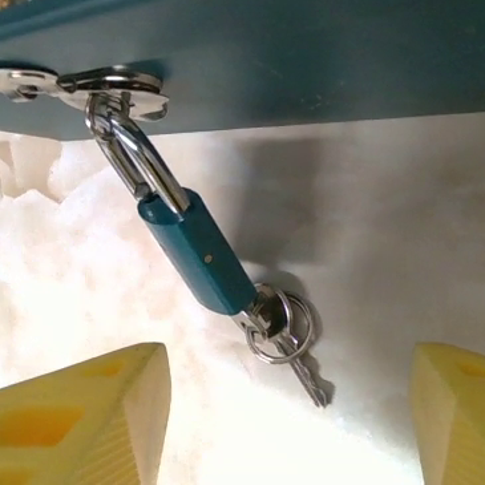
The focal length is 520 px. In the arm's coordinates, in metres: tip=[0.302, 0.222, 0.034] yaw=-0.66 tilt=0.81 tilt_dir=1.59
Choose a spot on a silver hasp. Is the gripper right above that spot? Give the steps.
Silver hasp: at (61, 87)
Going straight down, the gripper lands at: (349, 348)
Error right in the picture ≈ -0.019 m
Error up in the picture ≈ 0.046 m
Picture right, in the arm's axes = (cos(yaw), sin(yaw)) = (cos(-0.66), sin(-0.66)) = (0.790, -0.613)
Picture up, in the arm's axes = (-sin(yaw), cos(yaw)) = (0.613, 0.790)
Move = error right * picture right + error up * picture up = -0.019 * (0.790, -0.613) + 0.046 * (0.613, 0.790) = (0.013, 0.048) m
Target = tip + move = (0.302, 0.222) + (0.013, 0.048) = (0.315, 0.270) m
Length of the move = sqrt(0.013^2 + 0.048^2) = 0.050 m
Lined up (within 0.02 m)? 0.050 >= 0.02, so no
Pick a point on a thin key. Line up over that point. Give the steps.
Thin key: at (307, 376)
Going straight down, the gripper lands at: (349, 348)
Error right in the picture ≈ -0.010 m
Error up in the picture ≈ -0.007 m
Picture right, in the arm's axes = (cos(yaw), sin(yaw)) = (cos(-0.66), sin(-0.66)) = (0.790, -0.613)
Picture up, in the arm's axes = (-sin(yaw), cos(yaw)) = (0.613, 0.790)
Move = error right * picture right + error up * picture up = -0.010 * (0.790, -0.613) + (-0.007) * (0.613, 0.790) = (-0.012, 0.001) m
Target = tip + move = (0.302, 0.222) + (-0.012, 0.001) = (0.290, 0.223) m
Length of the move = sqrt((-0.012)^2 + 0.001^2) = 0.012 m
Lined up already (within 0.02 m)? 0.012 < 0.02, so yes
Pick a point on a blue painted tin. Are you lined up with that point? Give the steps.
Blue painted tin: at (392, 19)
Going straight down, the gripper lands at: (349, 348)
Error right in the picture ≈ 0.034 m
Error up in the picture ≈ 0.044 m
Picture right, in the arm's axes = (cos(yaw), sin(yaw)) = (cos(-0.66), sin(-0.66)) = (0.790, -0.613)
Picture up, in the arm's axes = (-sin(yaw), cos(yaw)) = (0.613, 0.790)
Move = error right * picture right + error up * picture up = 0.034 * (0.790, -0.613) + 0.044 * (0.613, 0.790) = (0.054, 0.014) m
Target = tip + move = (0.302, 0.222) + (0.054, 0.014) = (0.356, 0.236) m
Length of the move = sqrt(0.054^2 + 0.014^2) = 0.056 m
Lined up (within 0.02 m)? 0.056 >= 0.02, so no
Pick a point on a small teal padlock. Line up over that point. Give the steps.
Small teal padlock: at (195, 254)
Going straight down, the gripper lands at: (349, 348)
Error right in the picture ≈ -0.018 m
Error up in the picture ≈ 0.020 m
Picture right, in the arm's axes = (cos(yaw), sin(yaw)) = (cos(-0.66), sin(-0.66)) = (0.790, -0.613)
Picture up, in the arm's axes = (-sin(yaw), cos(yaw)) = (0.613, 0.790)
Move = error right * picture right + error up * picture up = -0.018 * (0.790, -0.613) + 0.020 * (0.613, 0.790) = (-0.002, 0.027) m
Target = tip + move = (0.302, 0.222) + (-0.002, 0.027) = (0.300, 0.249) m
Length of the move = sqrt((-0.002)^2 + 0.027^2) = 0.027 m
Lined up already (within 0.02 m)? 0.027 >= 0.02, so no
